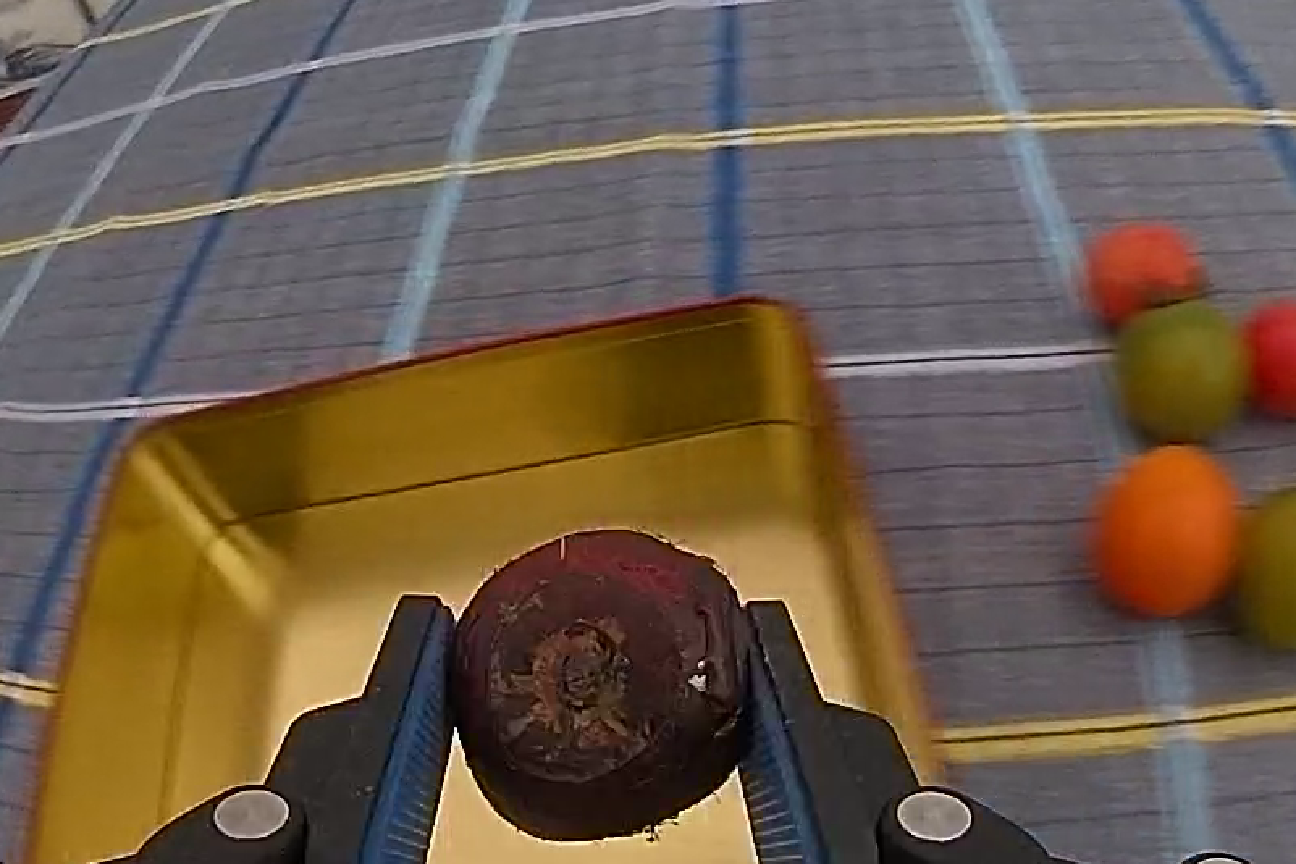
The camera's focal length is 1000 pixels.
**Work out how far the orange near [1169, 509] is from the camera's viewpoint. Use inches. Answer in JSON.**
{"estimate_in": 7.3}

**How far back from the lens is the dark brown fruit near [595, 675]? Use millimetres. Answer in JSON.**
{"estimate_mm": 96}

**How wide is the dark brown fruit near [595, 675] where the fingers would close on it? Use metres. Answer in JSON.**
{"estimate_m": 0.031}

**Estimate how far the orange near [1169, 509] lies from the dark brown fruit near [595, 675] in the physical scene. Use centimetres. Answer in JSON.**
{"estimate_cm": 15.3}

